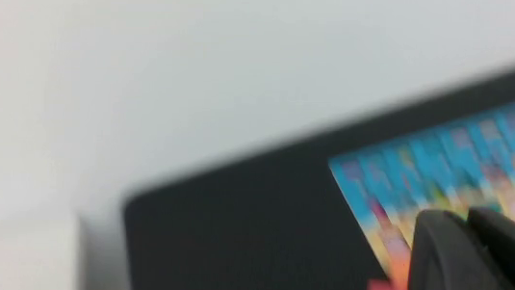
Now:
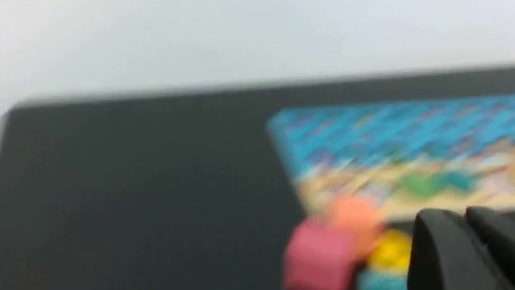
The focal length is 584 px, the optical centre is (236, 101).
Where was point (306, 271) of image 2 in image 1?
out of view
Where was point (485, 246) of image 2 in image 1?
on the gripper
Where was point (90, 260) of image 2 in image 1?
out of view
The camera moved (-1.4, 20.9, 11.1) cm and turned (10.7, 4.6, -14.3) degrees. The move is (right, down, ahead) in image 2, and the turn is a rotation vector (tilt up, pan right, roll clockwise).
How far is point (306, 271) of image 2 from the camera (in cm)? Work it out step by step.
Match in image 1: out of view, so can't triangulate
Depth by eye ≈ 36.3 cm
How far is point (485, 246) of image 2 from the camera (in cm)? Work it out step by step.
Match in image 1: it moves with the camera, so can't triangulate
Depth by eye ≈ 9.8 cm
